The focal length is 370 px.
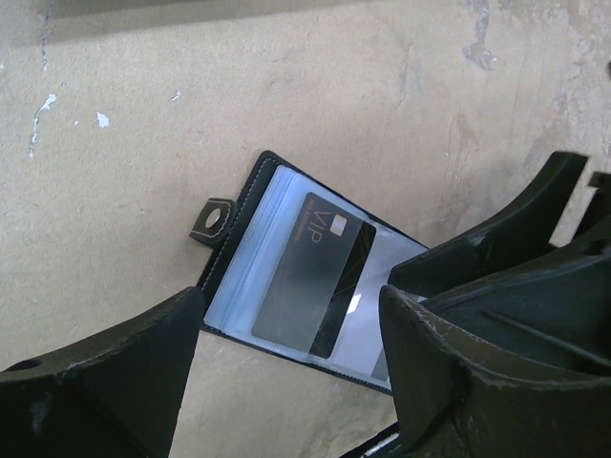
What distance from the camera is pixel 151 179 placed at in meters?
0.185

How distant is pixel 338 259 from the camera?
0.725ft

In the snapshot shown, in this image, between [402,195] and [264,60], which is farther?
[402,195]

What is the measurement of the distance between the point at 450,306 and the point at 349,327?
0.286 feet

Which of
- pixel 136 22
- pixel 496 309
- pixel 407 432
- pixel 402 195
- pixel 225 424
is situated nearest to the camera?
pixel 407 432

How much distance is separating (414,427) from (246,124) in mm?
168

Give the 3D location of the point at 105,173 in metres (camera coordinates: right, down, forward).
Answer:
(-0.098, -0.028, 0.176)

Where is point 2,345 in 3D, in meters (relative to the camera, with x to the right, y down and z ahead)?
(-0.135, 0.050, 0.161)

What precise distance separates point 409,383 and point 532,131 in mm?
301

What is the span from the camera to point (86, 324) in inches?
6.88

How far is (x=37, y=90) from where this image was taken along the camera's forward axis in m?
0.163

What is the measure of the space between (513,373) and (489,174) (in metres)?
0.268

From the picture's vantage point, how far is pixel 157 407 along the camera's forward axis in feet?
0.330

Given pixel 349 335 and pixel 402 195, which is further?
pixel 402 195

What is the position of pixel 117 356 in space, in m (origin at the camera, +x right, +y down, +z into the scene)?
(-0.042, 0.027, 0.080)

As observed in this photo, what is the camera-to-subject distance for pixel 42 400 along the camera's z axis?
0.188ft

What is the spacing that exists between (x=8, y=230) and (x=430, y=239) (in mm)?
246

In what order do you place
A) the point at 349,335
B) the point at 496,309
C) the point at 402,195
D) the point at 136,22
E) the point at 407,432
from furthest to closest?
the point at 402,195 > the point at 349,335 > the point at 136,22 > the point at 496,309 > the point at 407,432

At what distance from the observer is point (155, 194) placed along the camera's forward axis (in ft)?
0.611

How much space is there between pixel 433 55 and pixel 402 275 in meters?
0.165

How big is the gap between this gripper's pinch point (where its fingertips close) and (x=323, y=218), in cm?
7.6

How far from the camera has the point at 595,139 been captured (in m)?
0.365

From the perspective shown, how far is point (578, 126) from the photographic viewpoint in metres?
0.351

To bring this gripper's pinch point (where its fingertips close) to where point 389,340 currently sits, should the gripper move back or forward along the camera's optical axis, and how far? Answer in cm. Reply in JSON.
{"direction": "back", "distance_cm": 1.8}

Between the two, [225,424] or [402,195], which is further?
[402,195]

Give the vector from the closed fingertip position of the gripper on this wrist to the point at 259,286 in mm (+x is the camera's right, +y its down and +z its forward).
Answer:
(-19, 4, 52)

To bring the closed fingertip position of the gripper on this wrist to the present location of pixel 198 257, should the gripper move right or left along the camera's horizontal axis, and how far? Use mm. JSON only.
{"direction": "left", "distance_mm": 51}
